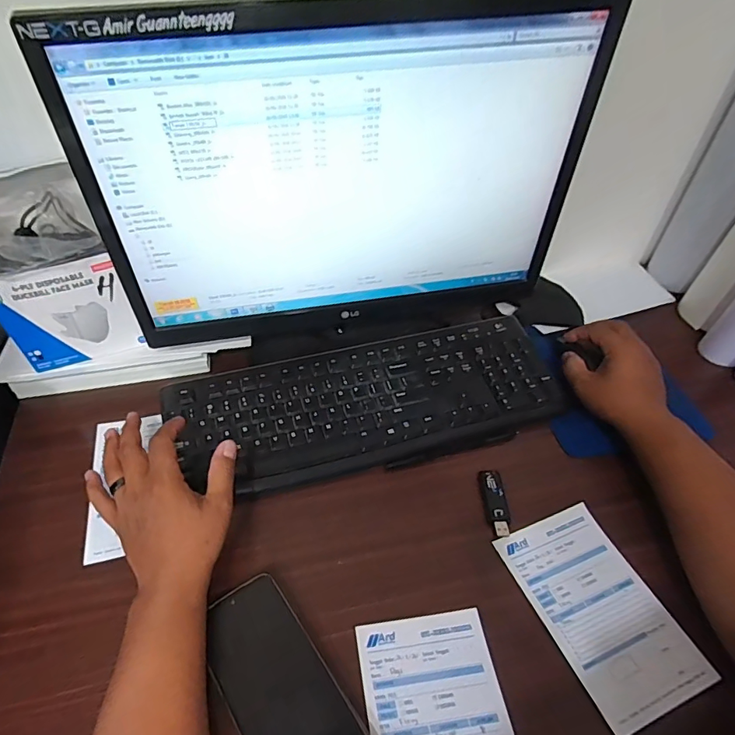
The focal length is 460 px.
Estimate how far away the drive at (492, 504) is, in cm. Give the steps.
Endpoints: (487, 470), (503, 537)
True size ≈ 6.8 cm
Apparent size = √((503 - 487)² + (537 - 470)²) = 69 px
Distance = focal length · true size / apparent size = 460 · 6.8 / 69 = 45.3 cm
